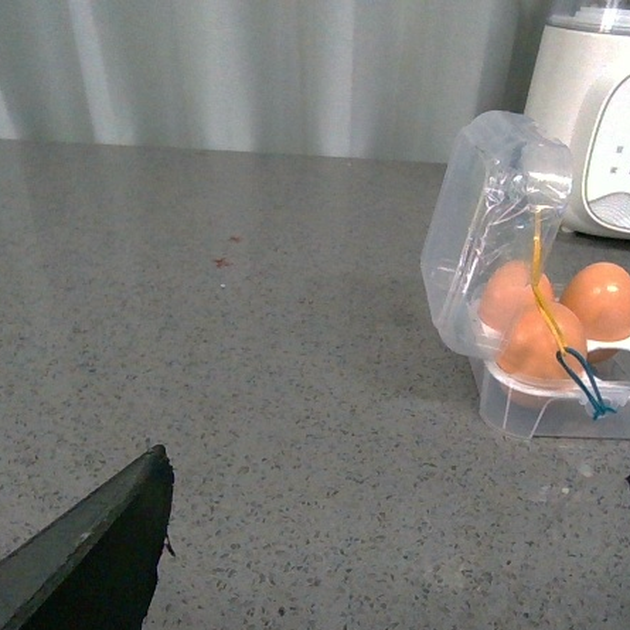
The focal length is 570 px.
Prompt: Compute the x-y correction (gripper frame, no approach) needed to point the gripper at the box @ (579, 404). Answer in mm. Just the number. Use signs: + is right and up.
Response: (+95, -81)

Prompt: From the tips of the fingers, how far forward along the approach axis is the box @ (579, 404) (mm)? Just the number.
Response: 132

